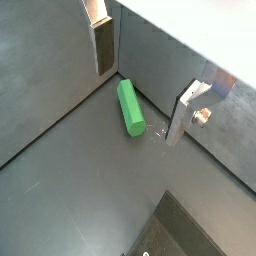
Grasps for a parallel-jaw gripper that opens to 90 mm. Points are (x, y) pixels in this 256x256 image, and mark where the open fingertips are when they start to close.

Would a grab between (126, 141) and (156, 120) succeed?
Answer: No

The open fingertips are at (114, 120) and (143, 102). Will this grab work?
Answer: Yes

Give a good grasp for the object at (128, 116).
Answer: [[117, 114], [141, 107]]

